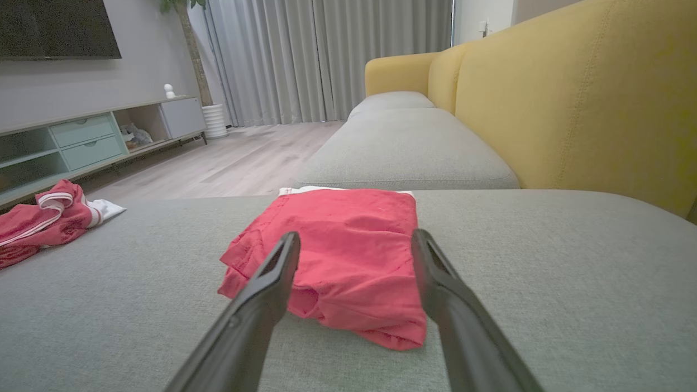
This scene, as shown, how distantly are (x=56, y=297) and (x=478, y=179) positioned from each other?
0.70 meters

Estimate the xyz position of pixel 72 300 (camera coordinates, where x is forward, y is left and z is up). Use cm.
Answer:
(27.1, 29.0, -10.8)

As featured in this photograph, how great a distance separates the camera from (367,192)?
294mm

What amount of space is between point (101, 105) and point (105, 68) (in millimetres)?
325

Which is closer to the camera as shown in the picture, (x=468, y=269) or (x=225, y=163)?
(x=468, y=269)

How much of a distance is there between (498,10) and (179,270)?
219.5 cm

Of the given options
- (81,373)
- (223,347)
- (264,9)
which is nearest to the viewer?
(223,347)

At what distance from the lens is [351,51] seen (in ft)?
11.34

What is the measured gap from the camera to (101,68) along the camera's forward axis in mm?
2288

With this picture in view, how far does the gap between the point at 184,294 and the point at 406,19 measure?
375.4 cm

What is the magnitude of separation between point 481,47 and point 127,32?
3007mm

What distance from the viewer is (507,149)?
744 mm

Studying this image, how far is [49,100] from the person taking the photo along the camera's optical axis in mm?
1908

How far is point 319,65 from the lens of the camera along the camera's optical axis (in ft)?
11.72

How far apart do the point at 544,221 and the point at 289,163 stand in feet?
6.16

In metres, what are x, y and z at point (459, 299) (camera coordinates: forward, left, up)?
(0.072, -0.030, -0.028)

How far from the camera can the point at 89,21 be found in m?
2.09

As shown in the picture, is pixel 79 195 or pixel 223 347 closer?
pixel 223 347

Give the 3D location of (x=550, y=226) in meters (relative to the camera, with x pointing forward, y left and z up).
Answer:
(0.320, -0.241, -0.037)

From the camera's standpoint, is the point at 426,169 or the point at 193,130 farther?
the point at 193,130

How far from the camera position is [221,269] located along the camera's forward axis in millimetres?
291

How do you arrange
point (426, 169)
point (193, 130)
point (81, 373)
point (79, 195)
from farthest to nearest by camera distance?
point (193, 130), point (426, 169), point (79, 195), point (81, 373)

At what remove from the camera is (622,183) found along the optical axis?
50.6cm
